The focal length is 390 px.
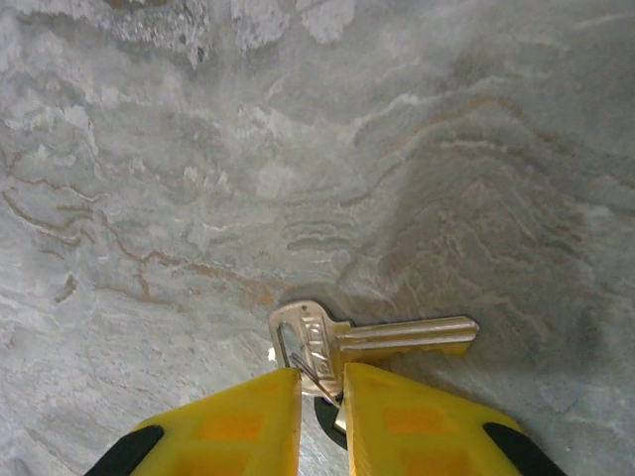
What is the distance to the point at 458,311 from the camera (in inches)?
3.15

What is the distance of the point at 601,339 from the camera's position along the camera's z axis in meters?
0.069

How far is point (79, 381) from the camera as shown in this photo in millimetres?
174

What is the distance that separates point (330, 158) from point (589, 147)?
0.047 m

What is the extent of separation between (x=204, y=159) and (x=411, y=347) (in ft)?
0.229

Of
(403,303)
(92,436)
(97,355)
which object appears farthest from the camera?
(92,436)

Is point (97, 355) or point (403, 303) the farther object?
point (97, 355)

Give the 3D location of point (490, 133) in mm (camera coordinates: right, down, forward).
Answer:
(30, -19, 68)

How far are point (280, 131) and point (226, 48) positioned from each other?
0.077 feet

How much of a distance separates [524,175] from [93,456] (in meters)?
0.224

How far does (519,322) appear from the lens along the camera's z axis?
7.5 cm

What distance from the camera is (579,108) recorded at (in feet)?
0.201

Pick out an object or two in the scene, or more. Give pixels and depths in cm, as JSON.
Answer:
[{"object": "brass key", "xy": [397, 337], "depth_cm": 8.7}]

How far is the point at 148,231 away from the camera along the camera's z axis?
12.1 centimetres

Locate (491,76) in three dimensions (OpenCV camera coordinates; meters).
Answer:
(0.030, -0.028, 0.066)

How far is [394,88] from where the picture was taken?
74mm

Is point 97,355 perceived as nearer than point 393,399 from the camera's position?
No

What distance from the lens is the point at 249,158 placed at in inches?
3.74
